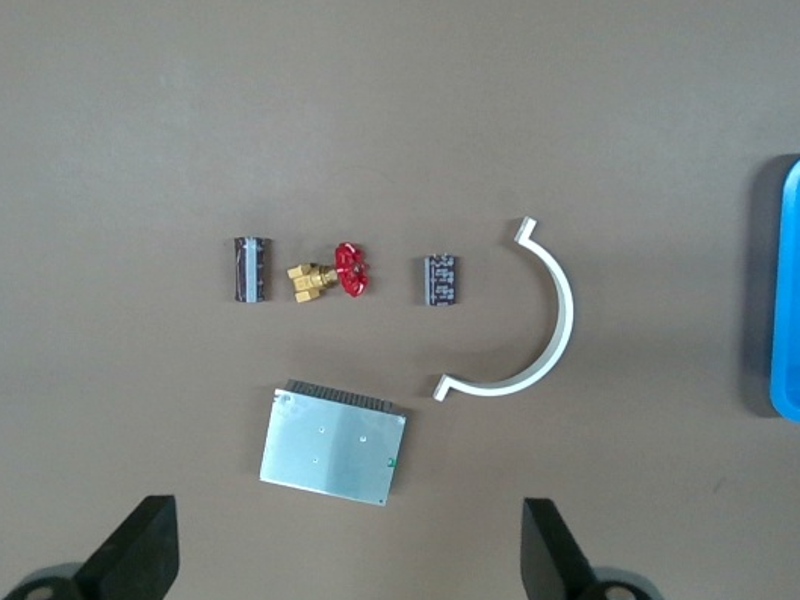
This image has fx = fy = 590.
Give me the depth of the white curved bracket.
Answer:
57.2 centimeters, roughly.
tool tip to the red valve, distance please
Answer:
The gap is 41.1 centimeters.
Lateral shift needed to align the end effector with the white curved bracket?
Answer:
Looks like 17.4 centimeters right.
